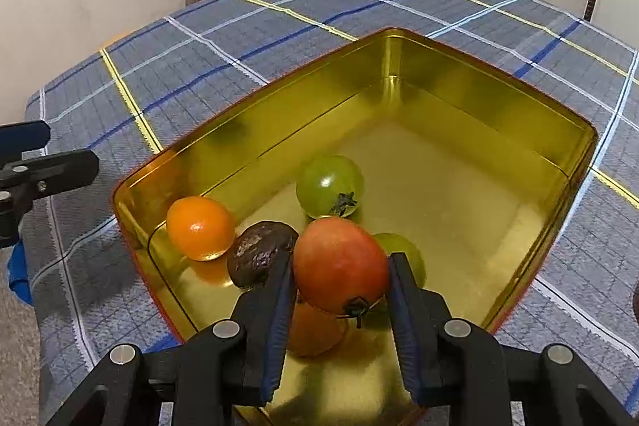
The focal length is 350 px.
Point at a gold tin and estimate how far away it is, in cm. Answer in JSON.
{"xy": [484, 83], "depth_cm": 22.6}
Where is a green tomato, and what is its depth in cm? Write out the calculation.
Position in the image: (330, 185)
Endpoints: (296, 189), (363, 184)
Apparent span = sqrt((363 - 296)**2 + (189 - 184)**2) = 67 px
Real span ~ 3.6 cm
Depth = focal length * real span / apparent span = 350 * 3.6 / 67 = 18.8 cm
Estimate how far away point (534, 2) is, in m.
0.437
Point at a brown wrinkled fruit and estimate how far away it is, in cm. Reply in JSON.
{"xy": [259, 253], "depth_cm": 15.5}
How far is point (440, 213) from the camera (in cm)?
20.0
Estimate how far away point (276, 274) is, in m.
0.101
